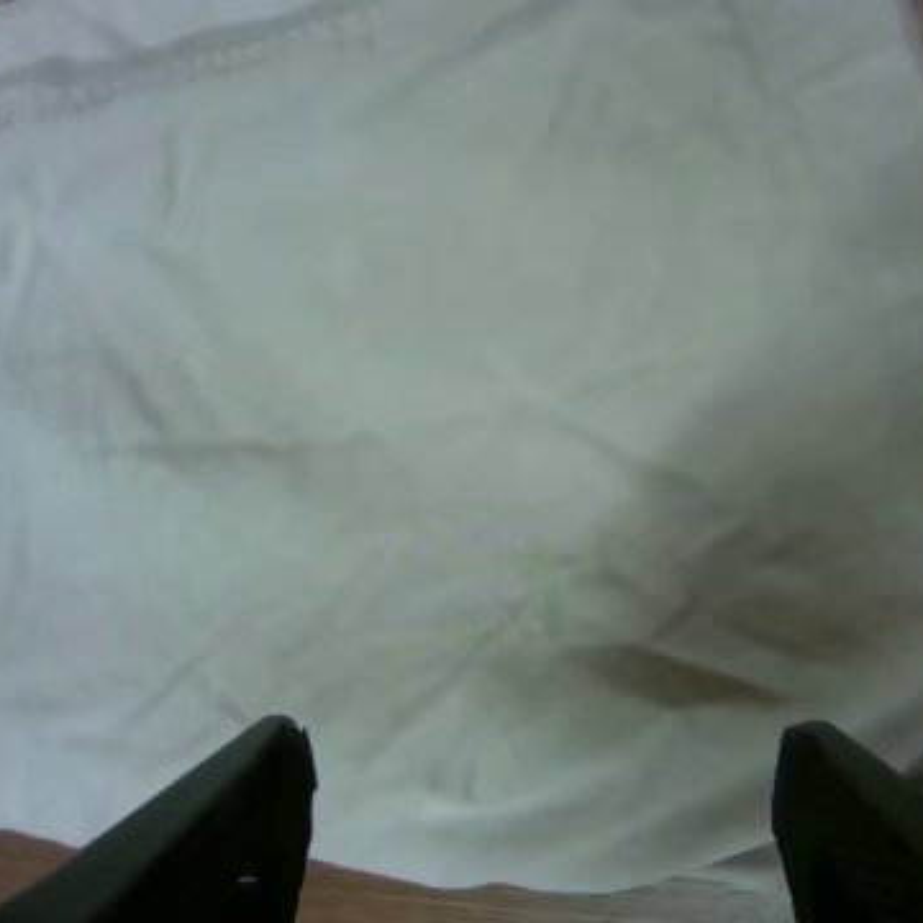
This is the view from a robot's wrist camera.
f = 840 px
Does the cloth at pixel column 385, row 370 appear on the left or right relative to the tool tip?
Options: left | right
left

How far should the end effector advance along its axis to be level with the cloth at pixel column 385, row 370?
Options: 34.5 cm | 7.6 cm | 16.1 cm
16.1 cm

